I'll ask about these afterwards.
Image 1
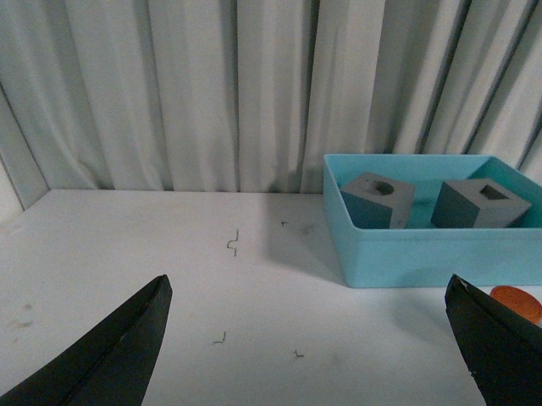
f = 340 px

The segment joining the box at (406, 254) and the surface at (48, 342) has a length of 438 mm.
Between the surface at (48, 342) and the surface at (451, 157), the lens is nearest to the surface at (48, 342).
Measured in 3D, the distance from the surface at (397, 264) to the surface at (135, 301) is 403 mm.
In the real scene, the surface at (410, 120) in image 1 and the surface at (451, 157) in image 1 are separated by 102 mm, point to point.
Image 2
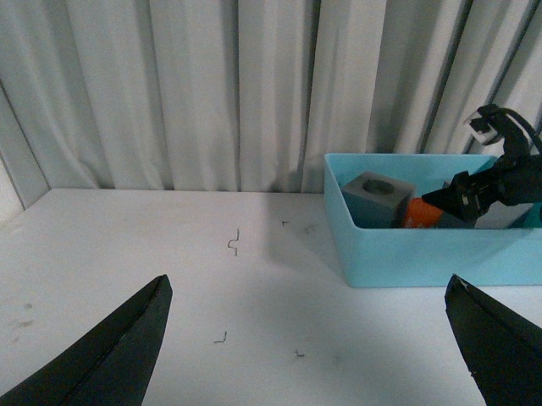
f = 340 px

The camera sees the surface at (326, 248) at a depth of 535 mm.
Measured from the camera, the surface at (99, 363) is 66 mm away.
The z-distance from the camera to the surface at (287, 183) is 673 mm.
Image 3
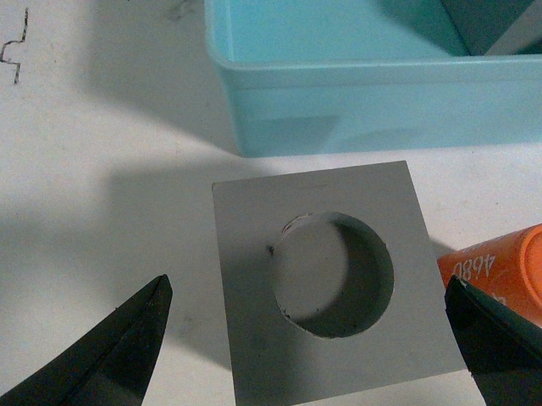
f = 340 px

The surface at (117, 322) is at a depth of 77 mm.
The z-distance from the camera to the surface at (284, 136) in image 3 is 204 mm.
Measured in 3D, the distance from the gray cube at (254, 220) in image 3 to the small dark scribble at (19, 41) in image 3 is 257 mm.
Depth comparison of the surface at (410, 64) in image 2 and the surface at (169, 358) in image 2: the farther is the surface at (410, 64) in image 2.
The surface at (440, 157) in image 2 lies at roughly 602 mm from the camera.
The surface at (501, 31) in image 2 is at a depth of 507 mm.
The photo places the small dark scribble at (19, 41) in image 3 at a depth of 256 mm.
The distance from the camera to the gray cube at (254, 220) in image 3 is 138 mm.
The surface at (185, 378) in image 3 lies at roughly 192 mm from the camera.
